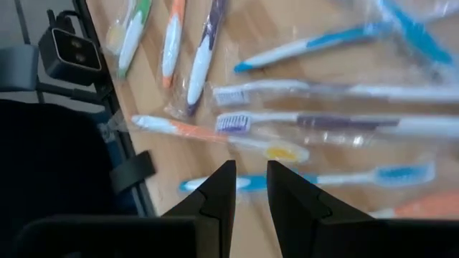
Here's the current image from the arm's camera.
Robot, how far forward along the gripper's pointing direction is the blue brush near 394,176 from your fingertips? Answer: The blue brush near 394,176 is 24mm ahead.
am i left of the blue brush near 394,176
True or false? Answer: true
